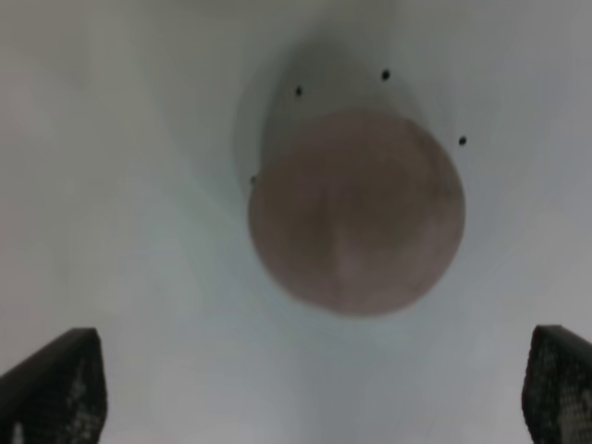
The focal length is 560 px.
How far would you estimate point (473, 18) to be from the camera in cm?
18.0

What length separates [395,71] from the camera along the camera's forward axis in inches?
7.28

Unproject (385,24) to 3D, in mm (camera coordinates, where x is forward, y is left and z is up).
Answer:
(181, -28, 63)

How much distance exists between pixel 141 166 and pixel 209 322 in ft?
0.200

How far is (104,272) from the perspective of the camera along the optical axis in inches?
7.99

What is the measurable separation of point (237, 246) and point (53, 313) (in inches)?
2.85

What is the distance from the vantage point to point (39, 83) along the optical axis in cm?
18.8

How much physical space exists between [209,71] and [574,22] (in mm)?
117

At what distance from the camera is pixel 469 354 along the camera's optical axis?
0.682ft

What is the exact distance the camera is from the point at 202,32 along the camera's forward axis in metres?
0.183

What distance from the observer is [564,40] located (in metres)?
0.181

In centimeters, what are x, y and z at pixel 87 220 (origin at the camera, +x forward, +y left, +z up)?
(19.9, 7.4, 0.1)

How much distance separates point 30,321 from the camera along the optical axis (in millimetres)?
208

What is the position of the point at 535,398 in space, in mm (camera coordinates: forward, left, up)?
(112, -46, -34)

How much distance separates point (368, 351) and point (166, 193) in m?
0.093

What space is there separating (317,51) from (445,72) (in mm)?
42

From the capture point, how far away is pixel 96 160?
19.4 cm

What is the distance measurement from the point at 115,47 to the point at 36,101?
0.032 metres
